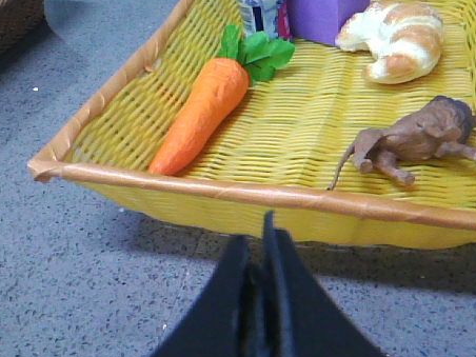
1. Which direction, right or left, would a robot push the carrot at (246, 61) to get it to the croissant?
right
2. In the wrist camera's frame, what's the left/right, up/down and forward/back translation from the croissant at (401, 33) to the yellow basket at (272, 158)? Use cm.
left 11.0 cm, down 10.1 cm, back 5.9 cm
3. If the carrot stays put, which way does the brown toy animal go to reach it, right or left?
left
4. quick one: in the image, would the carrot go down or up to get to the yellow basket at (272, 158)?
down
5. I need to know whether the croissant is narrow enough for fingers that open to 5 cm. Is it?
no
